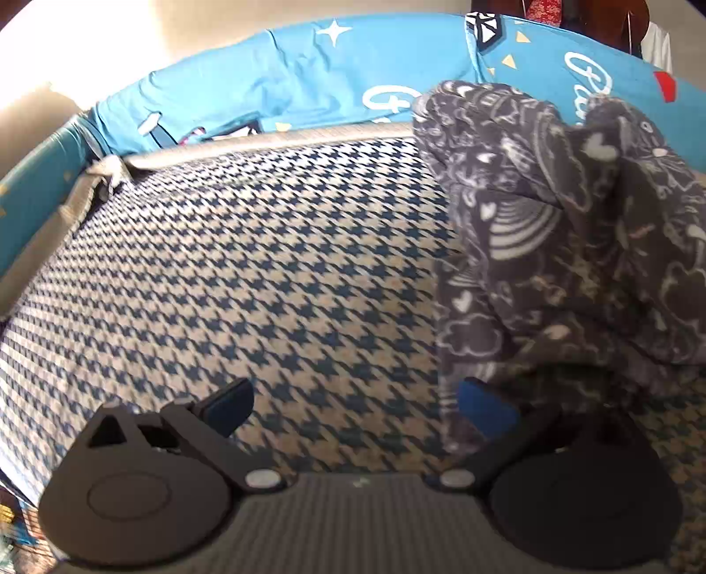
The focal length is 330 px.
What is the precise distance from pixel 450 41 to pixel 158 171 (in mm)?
481

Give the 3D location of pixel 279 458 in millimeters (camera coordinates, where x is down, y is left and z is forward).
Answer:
(89, 47, 171)

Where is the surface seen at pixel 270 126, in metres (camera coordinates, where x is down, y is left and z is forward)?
(-0.244, 0.123, 0.394)

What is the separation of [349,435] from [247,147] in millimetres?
394

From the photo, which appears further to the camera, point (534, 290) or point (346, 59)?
point (346, 59)

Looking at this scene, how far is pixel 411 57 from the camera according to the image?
331 millimetres

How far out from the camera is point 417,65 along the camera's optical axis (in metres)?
0.335

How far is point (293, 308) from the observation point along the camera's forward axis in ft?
0.783

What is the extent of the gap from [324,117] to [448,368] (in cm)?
36.2

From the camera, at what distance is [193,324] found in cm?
24.0

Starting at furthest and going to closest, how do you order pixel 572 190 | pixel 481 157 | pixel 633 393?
pixel 481 157 → pixel 633 393 → pixel 572 190

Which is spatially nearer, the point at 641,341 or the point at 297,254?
the point at 641,341

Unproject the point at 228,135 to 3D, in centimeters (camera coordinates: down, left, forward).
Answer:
(-24.5, 19.1, 40.6)

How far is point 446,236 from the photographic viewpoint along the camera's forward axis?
263 millimetres

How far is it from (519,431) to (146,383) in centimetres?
24.6

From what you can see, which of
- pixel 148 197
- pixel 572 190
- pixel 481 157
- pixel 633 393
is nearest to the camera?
pixel 572 190

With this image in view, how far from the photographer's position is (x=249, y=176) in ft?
1.196

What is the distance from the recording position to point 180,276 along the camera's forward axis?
0.277m

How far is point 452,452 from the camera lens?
160 mm

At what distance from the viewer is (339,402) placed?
0.191 meters

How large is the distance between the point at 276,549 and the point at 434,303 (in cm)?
19.2

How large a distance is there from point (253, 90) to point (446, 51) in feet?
0.882

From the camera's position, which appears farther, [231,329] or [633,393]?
[231,329]
